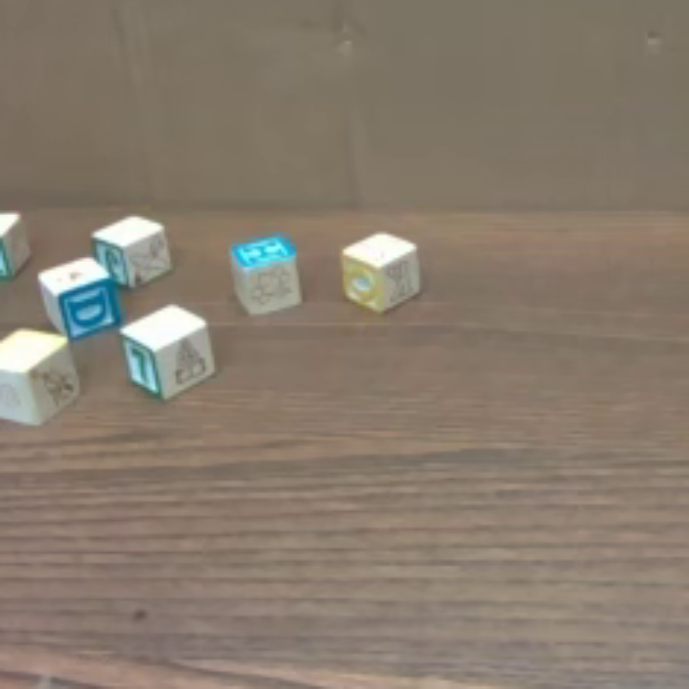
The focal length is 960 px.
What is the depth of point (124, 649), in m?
0.323
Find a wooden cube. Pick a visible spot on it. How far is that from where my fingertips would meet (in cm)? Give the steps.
Where the fingertips would meet: at (473, 600), depth ≈ 9.5 cm
Wooden cube: at (24, 370), depth ≈ 42.9 cm
Ahead = object depth - fingertip depth = 42.9 - 9.5 = 33.4 cm
Right of the fingertips ≈ -20.4 cm
Down from the fingertips ≈ 1.9 cm
Distance = sqrt(ahead^2 + right^2 + down^2) = sqrt(33.4^2 + (-20.4)^2 + 1.9^2) = 39.2 cm
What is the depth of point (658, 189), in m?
0.626
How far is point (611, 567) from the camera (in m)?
0.347
